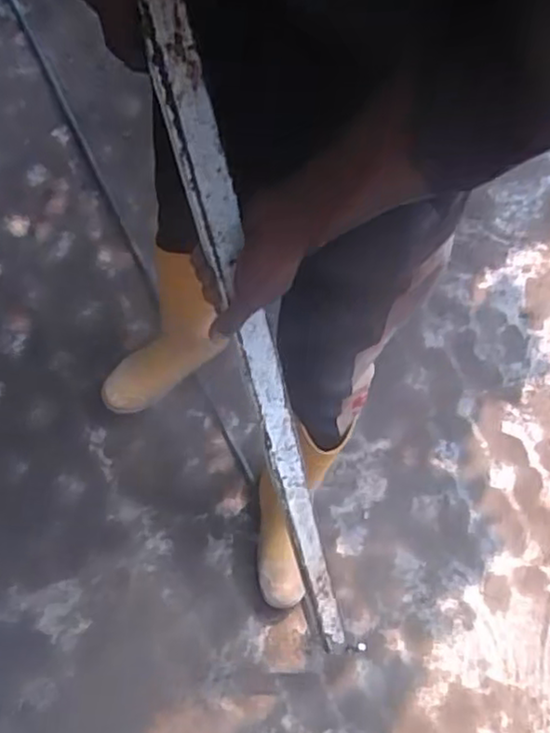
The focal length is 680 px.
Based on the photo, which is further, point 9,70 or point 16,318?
point 9,70

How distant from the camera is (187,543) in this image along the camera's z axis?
3.710ft

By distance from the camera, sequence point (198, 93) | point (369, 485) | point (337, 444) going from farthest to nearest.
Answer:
point (369, 485) > point (337, 444) > point (198, 93)

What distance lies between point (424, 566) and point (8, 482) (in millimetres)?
737

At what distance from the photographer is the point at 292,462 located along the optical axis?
2.496 feet

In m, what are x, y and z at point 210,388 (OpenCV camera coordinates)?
(-0.119, 0.047, 1.229)

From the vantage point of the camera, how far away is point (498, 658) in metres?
1.112

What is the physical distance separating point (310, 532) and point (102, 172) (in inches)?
33.64

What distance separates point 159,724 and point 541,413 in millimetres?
860

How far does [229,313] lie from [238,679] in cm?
70.4

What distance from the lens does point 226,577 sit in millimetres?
1121

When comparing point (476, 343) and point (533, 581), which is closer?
point (533, 581)

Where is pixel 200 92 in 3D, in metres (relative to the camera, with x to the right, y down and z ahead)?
(-0.058, -0.194, 0.540)

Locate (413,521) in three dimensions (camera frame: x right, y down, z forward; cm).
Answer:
(23.9, 27.7, 118.8)

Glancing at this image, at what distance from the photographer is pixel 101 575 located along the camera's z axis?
1.094 meters

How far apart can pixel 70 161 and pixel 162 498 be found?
672mm

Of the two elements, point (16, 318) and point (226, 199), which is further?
point (16, 318)

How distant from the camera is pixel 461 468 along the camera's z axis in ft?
4.036

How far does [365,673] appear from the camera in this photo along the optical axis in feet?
3.507

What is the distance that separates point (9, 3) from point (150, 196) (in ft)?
1.629

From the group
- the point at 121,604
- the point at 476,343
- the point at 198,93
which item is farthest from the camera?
the point at 476,343

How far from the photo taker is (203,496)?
115.8cm

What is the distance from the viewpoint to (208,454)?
3.894ft
